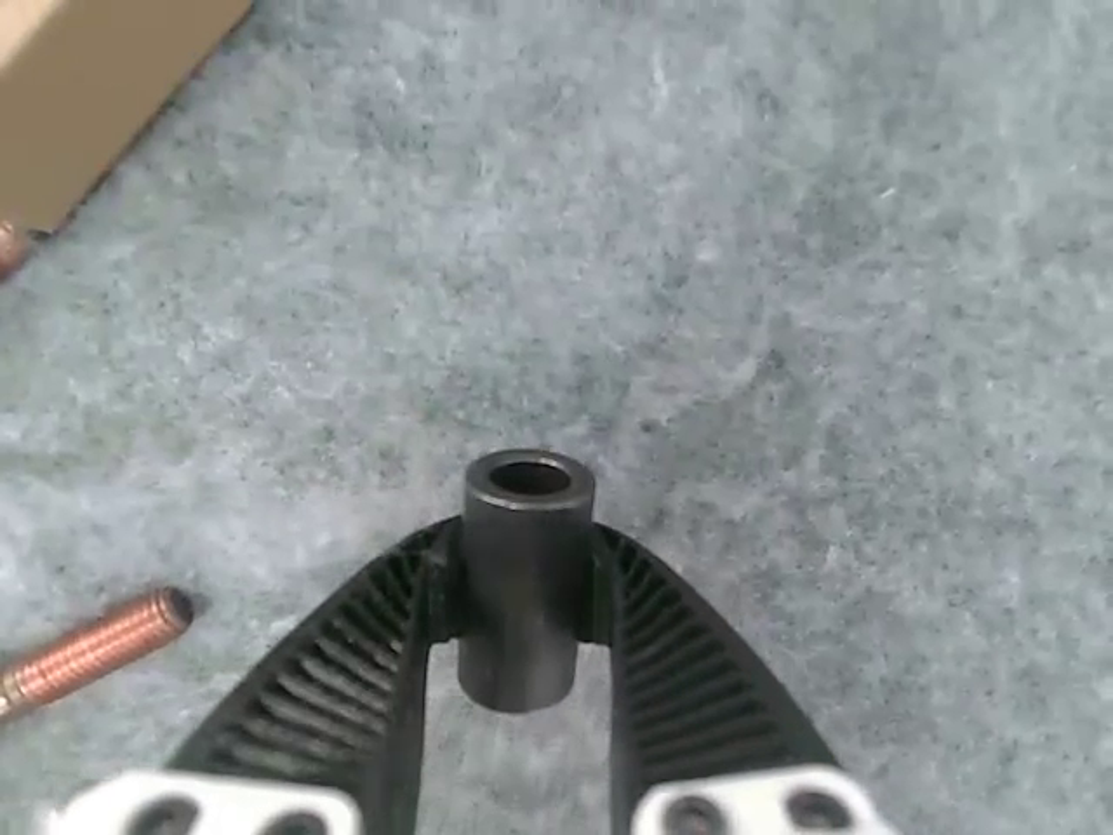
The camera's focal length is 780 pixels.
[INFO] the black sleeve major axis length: 1.6 in
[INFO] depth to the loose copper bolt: 5.3 in
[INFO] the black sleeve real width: 0.7 in
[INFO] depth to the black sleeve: 4.5 in
